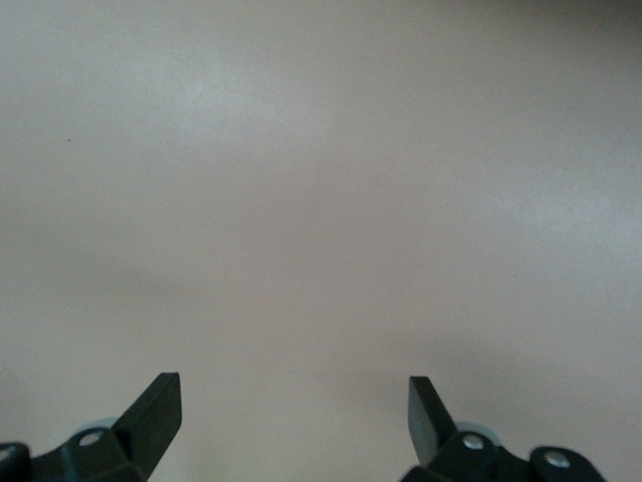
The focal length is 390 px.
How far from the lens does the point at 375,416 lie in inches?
21.40

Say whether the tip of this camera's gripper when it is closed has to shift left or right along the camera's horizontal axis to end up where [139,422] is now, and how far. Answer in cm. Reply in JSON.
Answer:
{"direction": "left", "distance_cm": 4.5}

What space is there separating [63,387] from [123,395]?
9.4cm

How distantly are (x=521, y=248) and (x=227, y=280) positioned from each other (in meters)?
0.40

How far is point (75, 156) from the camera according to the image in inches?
21.25

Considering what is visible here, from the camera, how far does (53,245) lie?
0.55 metres

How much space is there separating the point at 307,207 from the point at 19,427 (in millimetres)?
551

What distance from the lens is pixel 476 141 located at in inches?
19.69

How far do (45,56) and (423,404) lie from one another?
2.156 ft

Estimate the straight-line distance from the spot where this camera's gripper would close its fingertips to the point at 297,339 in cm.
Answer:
38.7

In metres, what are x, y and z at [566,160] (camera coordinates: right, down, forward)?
(0.311, -0.106, 0.494)

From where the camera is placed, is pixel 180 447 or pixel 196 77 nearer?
pixel 196 77

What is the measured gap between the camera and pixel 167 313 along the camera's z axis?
552mm

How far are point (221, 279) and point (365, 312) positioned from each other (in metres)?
0.20

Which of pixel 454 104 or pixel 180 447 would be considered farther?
pixel 180 447

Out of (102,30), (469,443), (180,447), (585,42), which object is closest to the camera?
(469,443)

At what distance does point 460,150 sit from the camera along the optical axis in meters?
0.50

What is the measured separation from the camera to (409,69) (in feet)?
1.63

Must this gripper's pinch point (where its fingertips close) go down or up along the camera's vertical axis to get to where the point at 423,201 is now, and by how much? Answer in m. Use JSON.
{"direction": "up", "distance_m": 0.114}

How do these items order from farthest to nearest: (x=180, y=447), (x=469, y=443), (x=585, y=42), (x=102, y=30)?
(x=180, y=447) → (x=102, y=30) → (x=585, y=42) → (x=469, y=443)

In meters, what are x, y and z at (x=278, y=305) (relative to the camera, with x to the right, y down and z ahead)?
(-0.063, 0.088, 0.540)

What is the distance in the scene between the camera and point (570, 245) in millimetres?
503

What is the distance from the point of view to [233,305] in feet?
1.78

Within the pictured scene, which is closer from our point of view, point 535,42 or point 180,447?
point 535,42

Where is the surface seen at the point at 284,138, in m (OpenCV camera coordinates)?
(-0.052, -0.139, 0.518)

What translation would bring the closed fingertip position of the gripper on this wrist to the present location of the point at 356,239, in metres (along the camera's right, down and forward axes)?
(0.055, -0.064, 0.360)

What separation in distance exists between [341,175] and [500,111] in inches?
8.58
